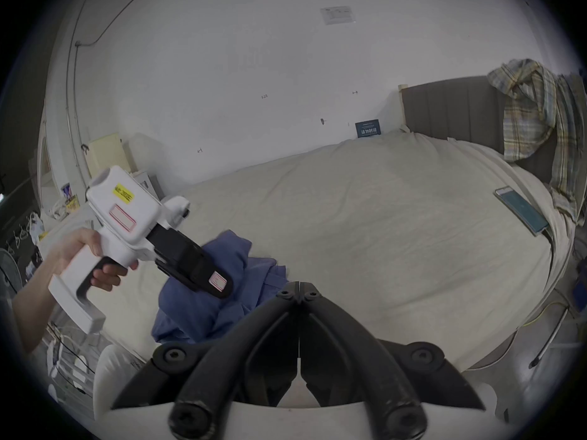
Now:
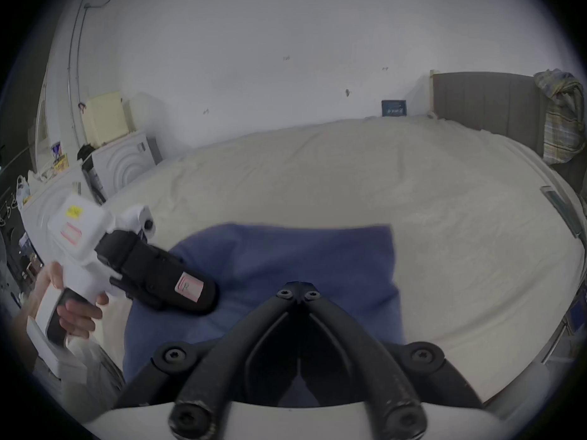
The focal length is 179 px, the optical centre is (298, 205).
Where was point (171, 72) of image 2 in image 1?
[163, 115]
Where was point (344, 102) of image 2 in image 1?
[320, 130]
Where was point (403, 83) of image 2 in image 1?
[374, 102]
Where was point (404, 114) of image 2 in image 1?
[378, 132]
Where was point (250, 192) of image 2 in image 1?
[234, 232]
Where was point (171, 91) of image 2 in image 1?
[166, 133]
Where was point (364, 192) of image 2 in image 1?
[307, 228]
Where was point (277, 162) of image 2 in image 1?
[255, 204]
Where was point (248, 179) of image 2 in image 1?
[233, 221]
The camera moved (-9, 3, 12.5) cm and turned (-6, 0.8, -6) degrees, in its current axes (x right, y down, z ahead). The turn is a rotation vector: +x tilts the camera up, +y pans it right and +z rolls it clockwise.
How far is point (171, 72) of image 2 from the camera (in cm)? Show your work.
In image 1: (163, 115)
Lens distortion: too large to triangulate
Estimated depth ≈ 89.1 cm
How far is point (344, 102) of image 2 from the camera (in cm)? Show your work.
In image 1: (320, 130)
Lens distortion: too large to triangulate
Estimated depth ≈ 97.5 cm
